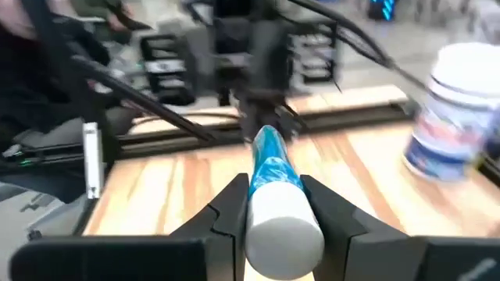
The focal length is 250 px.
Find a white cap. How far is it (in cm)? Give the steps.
Location: (283, 240)
Edge pixels: (247, 231), (321, 231)
Apparent size = 321 - 247 = 74 px
Physical size ≈ 2.0 cm
Distance from the camera = focal length * physical size / apparent size = 250 * 2.0 / 74 = 6.8 cm
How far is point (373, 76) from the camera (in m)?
2.759
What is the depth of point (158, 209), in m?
0.458
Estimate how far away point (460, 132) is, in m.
0.387
